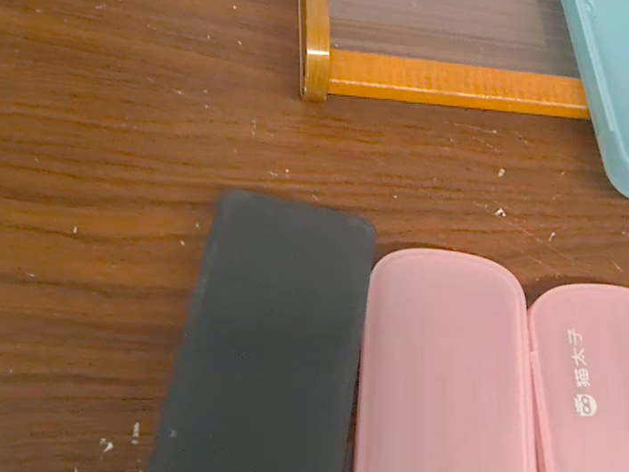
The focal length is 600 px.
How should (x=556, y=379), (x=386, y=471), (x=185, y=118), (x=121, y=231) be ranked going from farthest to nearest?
(x=185, y=118) → (x=121, y=231) → (x=556, y=379) → (x=386, y=471)

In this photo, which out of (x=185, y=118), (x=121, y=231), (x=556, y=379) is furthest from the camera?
(x=185, y=118)

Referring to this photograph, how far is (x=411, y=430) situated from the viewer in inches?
9.24

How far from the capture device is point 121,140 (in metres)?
0.306

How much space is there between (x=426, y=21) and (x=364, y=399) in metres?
0.207

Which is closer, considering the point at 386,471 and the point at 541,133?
the point at 386,471

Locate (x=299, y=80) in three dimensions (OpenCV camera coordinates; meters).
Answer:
(-0.004, -0.075, 0.328)

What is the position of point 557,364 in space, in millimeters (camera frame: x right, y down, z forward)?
(109, 54, 251)

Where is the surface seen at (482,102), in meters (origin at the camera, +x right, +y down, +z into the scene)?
(0.091, -0.065, 0.310)

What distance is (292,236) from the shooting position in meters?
0.259

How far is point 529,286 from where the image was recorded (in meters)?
0.289

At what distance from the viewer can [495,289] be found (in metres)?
0.265

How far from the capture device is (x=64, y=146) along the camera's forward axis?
0.990ft

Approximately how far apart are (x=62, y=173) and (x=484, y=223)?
0.198 meters

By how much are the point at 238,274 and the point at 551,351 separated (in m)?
0.139

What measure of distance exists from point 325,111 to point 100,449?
0.178 meters

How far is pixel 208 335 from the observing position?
240 mm

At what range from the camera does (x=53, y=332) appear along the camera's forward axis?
0.266 metres

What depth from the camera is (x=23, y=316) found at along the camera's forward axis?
267 millimetres

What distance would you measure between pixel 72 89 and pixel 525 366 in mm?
243

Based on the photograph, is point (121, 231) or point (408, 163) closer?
point (121, 231)

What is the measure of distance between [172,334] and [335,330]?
7.1 centimetres

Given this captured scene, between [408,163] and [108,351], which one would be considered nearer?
[108,351]
